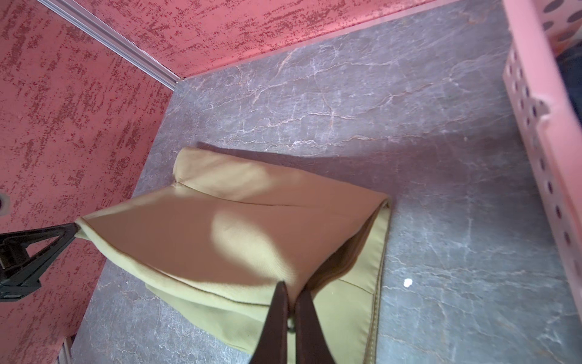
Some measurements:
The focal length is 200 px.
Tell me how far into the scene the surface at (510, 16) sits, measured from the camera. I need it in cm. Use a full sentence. In camera coordinates, the surface at (510, 16) has a depth of 12.0 cm.
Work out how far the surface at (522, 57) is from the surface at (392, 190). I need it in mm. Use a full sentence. The surface at (522, 57) and the surface at (392, 190) sit about 121 mm from each other.
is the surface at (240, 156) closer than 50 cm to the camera yes
